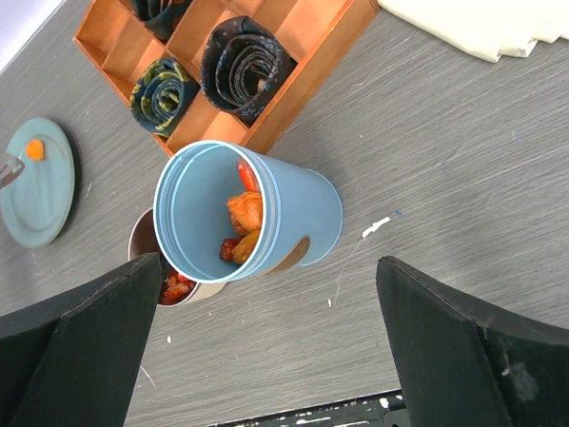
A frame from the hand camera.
* **3D dist the cream cloth located at column 488, row 19 to pixel column 191, row 275:** 0.32m
* **the light-blue cylinder located at column 305, row 219 z-depth:** 0.30m
* **camera depth of pixel column 175, row 52:** 0.45m
* **farther from lens, pixel column 29, row 163 or pixel column 304, row 415:** pixel column 29, row 163
* **front-most of pixel column 362, row 50, pixel column 191, row 275:** pixel column 191, row 275
* **distance between the light-blue cylinder located at column 305, row 219 and pixel column 275, row 338:** 0.18m
* **distance from camera to the cream cloth located at column 488, row 19:** 0.31m
